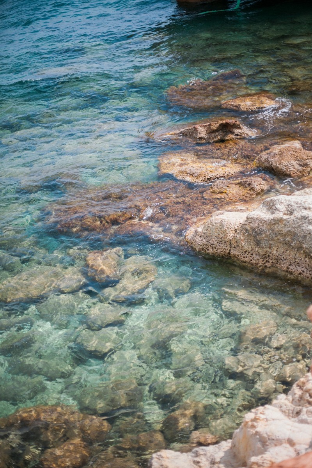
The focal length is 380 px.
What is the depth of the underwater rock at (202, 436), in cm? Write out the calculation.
Edge pixels: (189, 437), (219, 437)
True size ≈ 29.3 cm
Size in the image = 219 − 189 = 30 px
Distance = focal length × true size / size in the image = 380 × 29.3 / 30 = 371.1 cm
